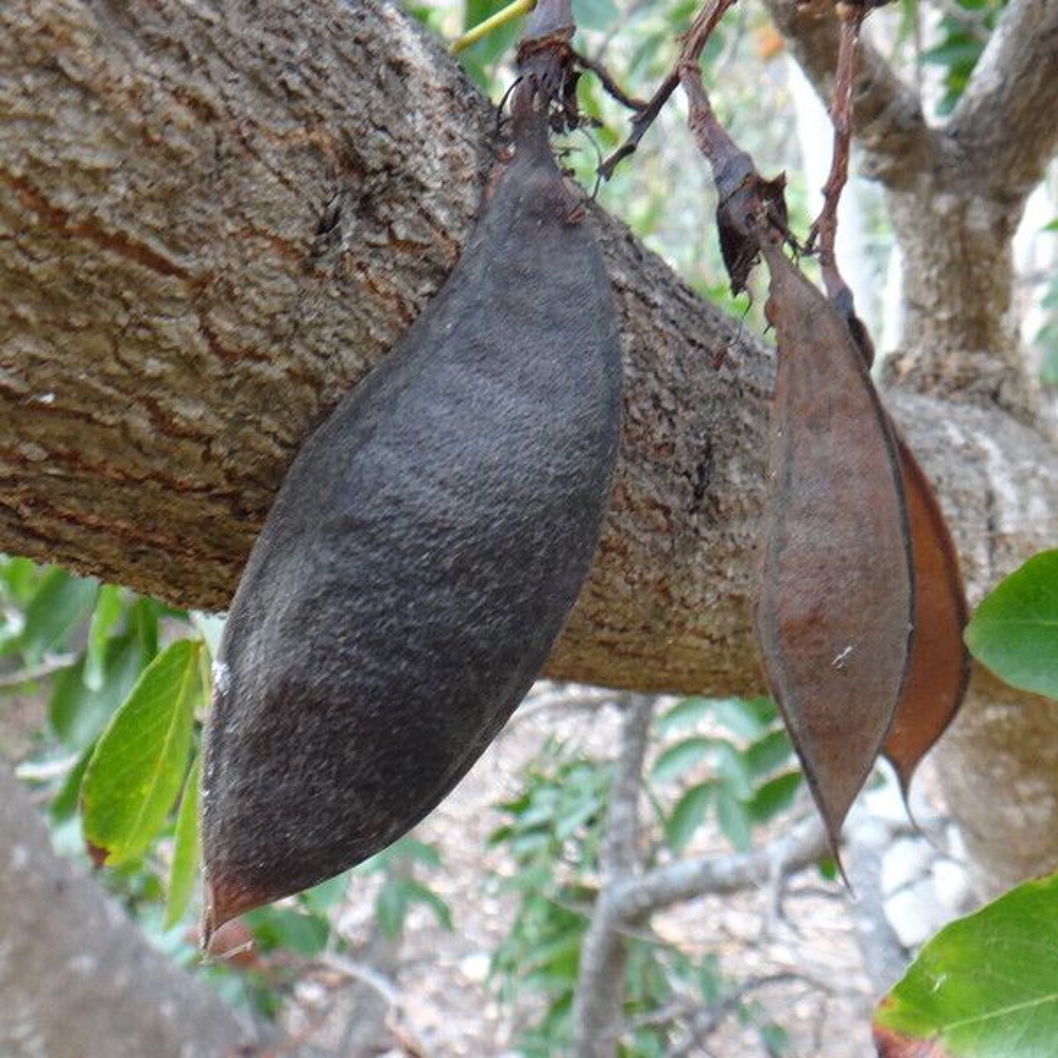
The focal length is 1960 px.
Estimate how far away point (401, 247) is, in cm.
28.8
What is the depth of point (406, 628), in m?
0.265
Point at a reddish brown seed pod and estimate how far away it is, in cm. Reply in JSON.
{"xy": [420, 551], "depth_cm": 26.7}
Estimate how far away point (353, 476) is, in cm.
27.0
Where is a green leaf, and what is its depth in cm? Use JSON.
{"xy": [141, 757], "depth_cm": 36.7}
